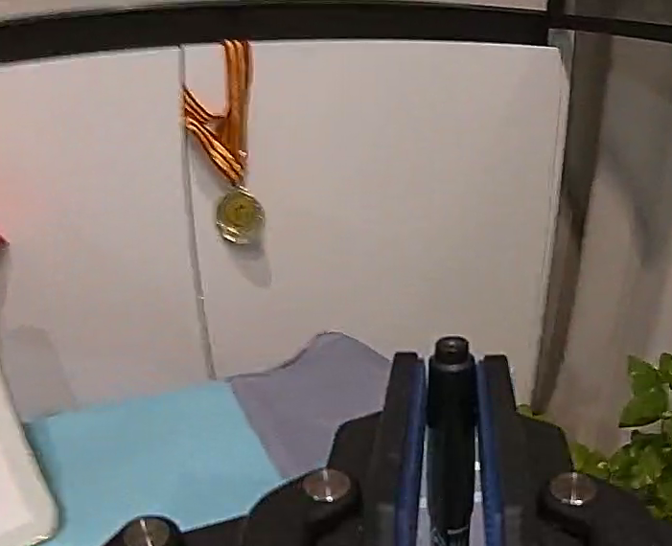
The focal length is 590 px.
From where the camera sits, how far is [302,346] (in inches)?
31.55

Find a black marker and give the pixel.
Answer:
(450, 518)

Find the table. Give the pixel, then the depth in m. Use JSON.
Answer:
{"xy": [138, 442], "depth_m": 0.488}

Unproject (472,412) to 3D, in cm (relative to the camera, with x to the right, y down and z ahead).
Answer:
(2.8, 3.0, 11.9)

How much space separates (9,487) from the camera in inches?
14.38

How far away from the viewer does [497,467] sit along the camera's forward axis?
0.284 ft

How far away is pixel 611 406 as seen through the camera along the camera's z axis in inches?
37.39

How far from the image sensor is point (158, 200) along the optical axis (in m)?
0.660

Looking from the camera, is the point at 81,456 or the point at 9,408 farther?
the point at 81,456

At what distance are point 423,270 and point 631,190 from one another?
1.148ft

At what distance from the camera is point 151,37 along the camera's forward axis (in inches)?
23.49

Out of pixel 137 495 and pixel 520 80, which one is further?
pixel 520 80

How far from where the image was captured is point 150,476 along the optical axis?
44.9 centimetres

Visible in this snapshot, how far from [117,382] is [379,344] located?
14.67 inches

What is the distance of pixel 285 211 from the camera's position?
0.717 meters

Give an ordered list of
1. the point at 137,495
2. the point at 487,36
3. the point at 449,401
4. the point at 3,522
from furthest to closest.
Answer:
the point at 487,36
the point at 137,495
the point at 3,522
the point at 449,401

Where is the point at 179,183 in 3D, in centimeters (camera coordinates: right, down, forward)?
(-18.3, -9.9, 66.0)

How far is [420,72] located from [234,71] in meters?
0.234

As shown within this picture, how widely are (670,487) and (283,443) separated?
1.363 feet
